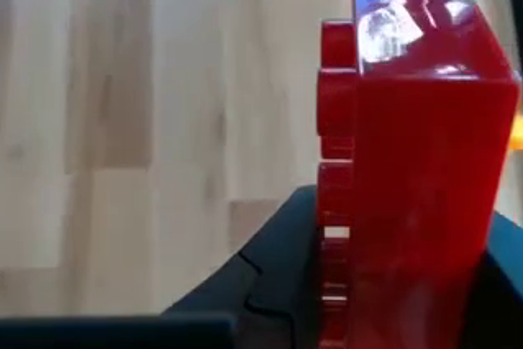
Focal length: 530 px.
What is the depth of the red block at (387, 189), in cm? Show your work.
Actual size ~ 2.4 cm
Opposite edges: (318, 189), (495, 189)
Size in pixels = 495 - 318 = 177 px
Distance = focal length * actual size / size in pixels = 530 * 2.4 / 177 = 7.2 cm
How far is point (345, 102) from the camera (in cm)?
7.0
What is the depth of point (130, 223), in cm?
28.4
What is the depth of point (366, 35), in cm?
7.3
